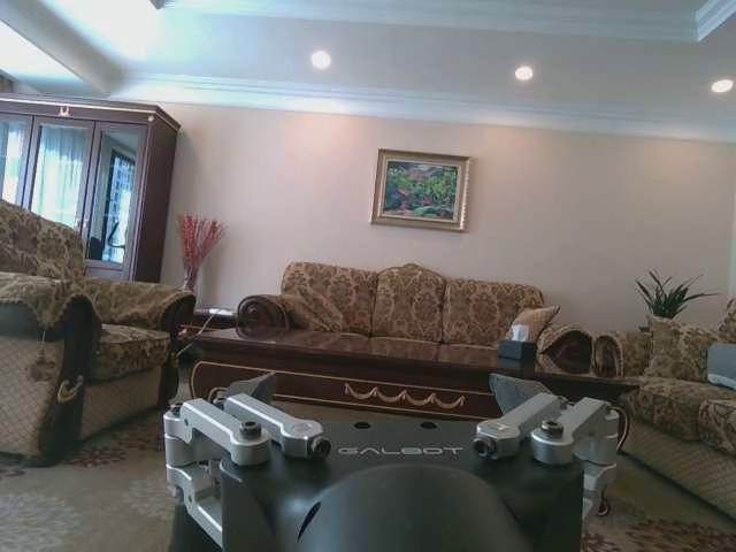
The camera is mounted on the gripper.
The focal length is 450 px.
Input: how about the surface at column 59, row 529, is it farther than 50 centimetres from the camera
Output: yes
Input: Which one's further back, the surface at column 620, row 129 or the surface at column 697, row 365? Answer in a sentence.
Output: Comparing the surface at column 697, row 365 and the surface at column 620, row 129, the more distant object is the surface at column 620, row 129.
Input: Estimate the distance that separates the surface at column 102, row 409 and the surface at column 344, row 97. Answer in a sentence.
Output: Measured in 3D, the distance from the surface at column 102, row 409 to the surface at column 344, row 97 is 304 centimetres.
Input: Would you say the surface at column 704, row 321 is behind the surface at column 102, row 409, depth-wise, from the camera's view?
Output: yes
Input: Determine whether the surface at column 344, row 97 or the surface at column 676, row 308 is closer to the camera. Answer in a sentence.
Output: Out of the surface at column 344, row 97 and the surface at column 676, row 308, closest to the camera is the surface at column 676, row 308.
Input: Q: distance between the surface at column 704, row 321 and the surface at column 59, row 529? Answer in a sentence.
Output: A straight line from the surface at column 704, row 321 to the surface at column 59, row 529 would be 423 centimetres long.
